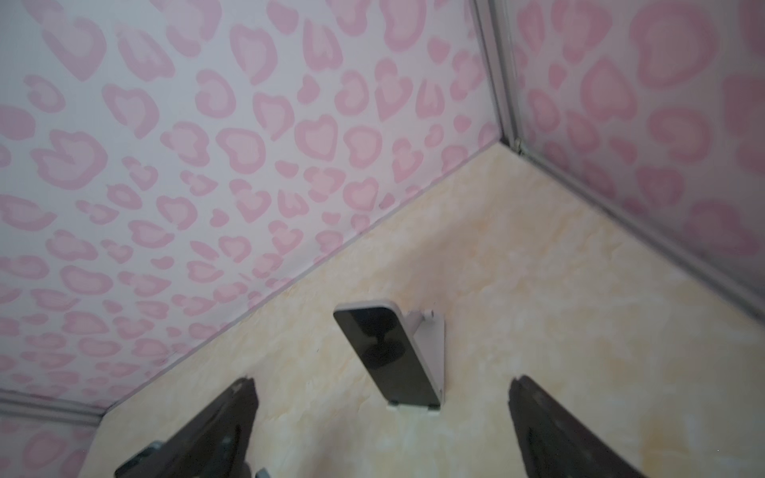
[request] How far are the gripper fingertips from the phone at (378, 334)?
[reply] My estimate: 0.164 metres.
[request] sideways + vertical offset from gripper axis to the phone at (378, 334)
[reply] Shift 0.001 metres right and 0.102 metres down.
